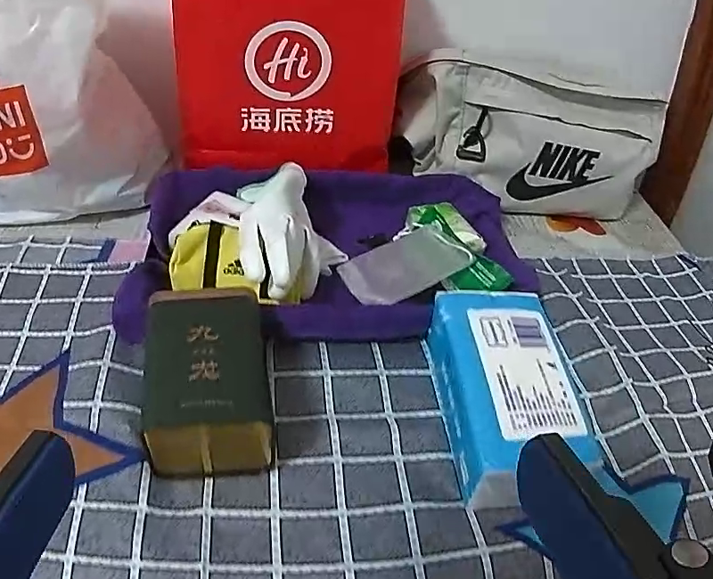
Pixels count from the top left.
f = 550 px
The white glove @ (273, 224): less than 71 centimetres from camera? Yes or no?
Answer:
yes
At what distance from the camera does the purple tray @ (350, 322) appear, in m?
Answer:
0.424 metres
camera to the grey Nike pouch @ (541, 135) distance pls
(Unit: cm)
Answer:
57.5 centimetres
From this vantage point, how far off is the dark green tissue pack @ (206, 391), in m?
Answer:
0.313 metres
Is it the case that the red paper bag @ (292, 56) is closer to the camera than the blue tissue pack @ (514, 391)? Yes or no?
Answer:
no
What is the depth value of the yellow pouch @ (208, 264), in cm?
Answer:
43.9 centimetres
